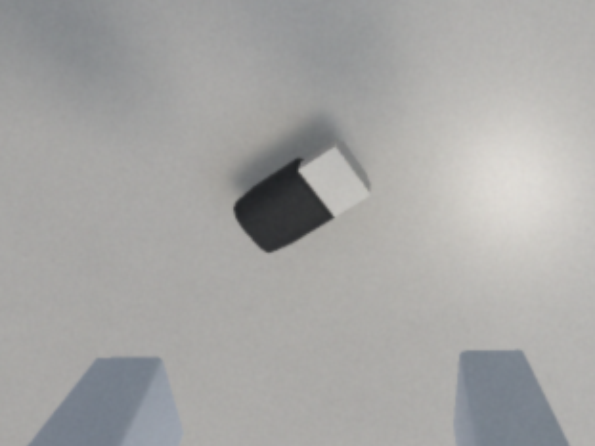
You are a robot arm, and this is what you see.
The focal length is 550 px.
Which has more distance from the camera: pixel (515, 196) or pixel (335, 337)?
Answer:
Pixel (335, 337).
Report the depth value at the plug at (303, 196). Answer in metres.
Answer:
0.133m.
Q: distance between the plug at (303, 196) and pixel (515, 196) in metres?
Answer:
0.057m.
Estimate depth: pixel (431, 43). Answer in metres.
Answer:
0.126m.
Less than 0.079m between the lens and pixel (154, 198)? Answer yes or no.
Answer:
No.
